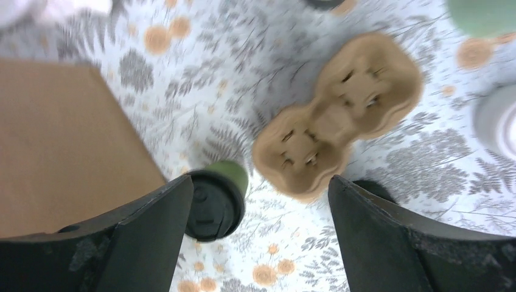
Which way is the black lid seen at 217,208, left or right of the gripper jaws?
Left for the black lid seen at 217,208.
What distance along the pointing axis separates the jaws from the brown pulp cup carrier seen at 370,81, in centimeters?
It's 19.6 cm.
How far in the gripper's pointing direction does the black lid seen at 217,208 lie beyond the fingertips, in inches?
2.2 in ahead.
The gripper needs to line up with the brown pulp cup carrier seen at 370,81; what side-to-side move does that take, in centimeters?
Roughly 13.9 cm to the right for the brown pulp cup carrier seen at 370,81.
